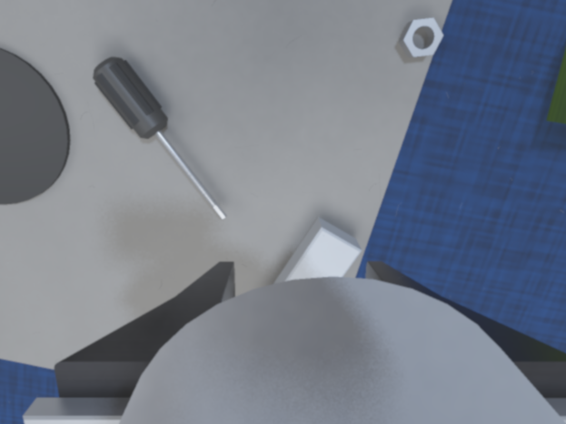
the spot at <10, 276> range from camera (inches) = 11
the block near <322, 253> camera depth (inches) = 10
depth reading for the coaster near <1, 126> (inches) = 9
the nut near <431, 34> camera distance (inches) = 9
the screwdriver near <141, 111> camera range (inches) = 9
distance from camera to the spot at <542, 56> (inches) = 9
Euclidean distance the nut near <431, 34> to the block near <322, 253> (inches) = 6
